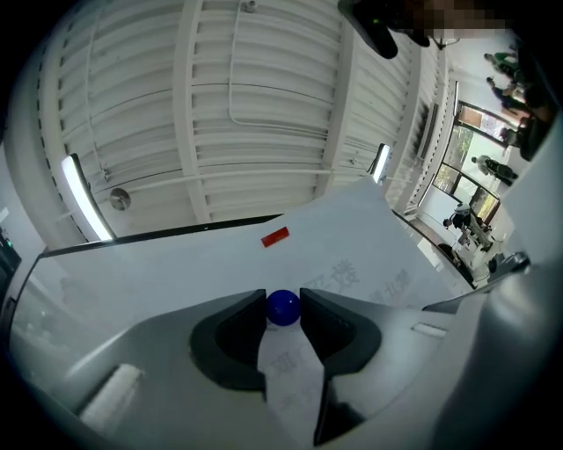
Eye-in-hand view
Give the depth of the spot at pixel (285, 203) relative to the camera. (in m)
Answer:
about 1.80 m
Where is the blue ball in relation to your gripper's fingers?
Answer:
Between the two black fingers
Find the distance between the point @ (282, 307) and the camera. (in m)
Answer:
about 0.09 m
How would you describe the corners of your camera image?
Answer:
Dark, with fisheye vignetting
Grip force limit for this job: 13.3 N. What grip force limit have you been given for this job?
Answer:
13.3 N
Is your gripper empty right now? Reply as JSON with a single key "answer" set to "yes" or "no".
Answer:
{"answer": "no"}
